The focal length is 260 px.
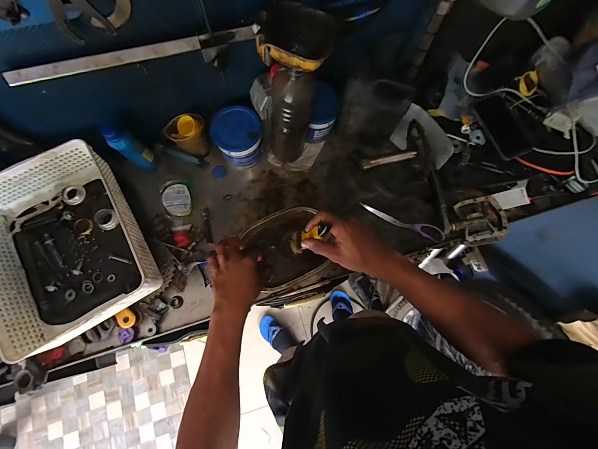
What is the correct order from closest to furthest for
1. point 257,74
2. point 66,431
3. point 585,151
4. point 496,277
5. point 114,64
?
point 114,64 → point 257,74 → point 585,151 → point 496,277 → point 66,431

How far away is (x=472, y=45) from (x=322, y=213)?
516mm

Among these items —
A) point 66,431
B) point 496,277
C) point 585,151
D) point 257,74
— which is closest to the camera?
point 257,74

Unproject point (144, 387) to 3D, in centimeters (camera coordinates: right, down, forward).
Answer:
(-73.8, 77.8, 126.7)

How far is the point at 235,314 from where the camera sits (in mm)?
430

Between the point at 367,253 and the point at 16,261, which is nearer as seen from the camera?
the point at 367,253

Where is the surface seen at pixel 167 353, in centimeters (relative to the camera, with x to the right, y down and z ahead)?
(-65.3, 63.9, 131.2)

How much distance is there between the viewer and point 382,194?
24.49 inches

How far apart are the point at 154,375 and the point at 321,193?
1289 millimetres

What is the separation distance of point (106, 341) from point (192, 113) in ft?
1.650

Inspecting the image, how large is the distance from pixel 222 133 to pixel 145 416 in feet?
4.604

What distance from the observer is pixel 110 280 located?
20.45 inches

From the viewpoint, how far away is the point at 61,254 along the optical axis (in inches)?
20.64

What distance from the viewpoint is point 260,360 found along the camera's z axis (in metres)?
1.290

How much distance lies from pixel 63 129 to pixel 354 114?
569 millimetres

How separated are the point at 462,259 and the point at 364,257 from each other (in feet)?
3.271

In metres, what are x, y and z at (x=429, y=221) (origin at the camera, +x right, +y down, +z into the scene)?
(0.301, -0.007, 0.609)

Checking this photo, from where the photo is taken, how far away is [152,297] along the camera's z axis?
0.550 meters

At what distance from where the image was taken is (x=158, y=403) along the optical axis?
4.117 ft

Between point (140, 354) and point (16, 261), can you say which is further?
point (140, 354)

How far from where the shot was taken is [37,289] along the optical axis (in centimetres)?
50.9

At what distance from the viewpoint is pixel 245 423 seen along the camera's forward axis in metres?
0.867

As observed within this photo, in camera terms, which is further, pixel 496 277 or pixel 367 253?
pixel 496 277
